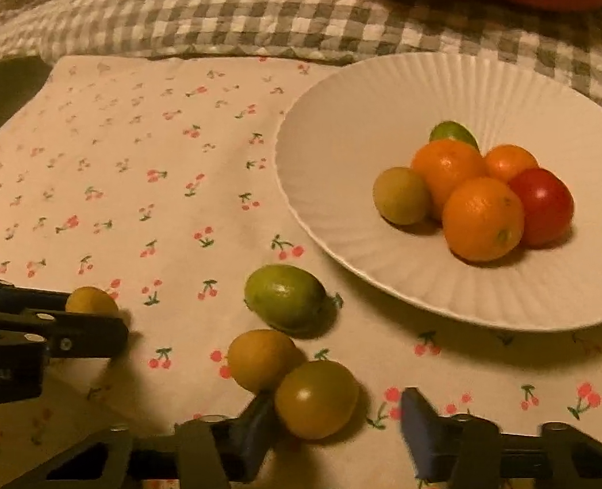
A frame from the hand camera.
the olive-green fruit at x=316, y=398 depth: 0.143 meters
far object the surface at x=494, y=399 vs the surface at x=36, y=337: the surface at x=494, y=399
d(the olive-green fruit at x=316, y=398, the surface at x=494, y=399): 0.073 meters
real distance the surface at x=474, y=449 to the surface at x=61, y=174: 0.327 meters
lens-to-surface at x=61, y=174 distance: 0.294 meters
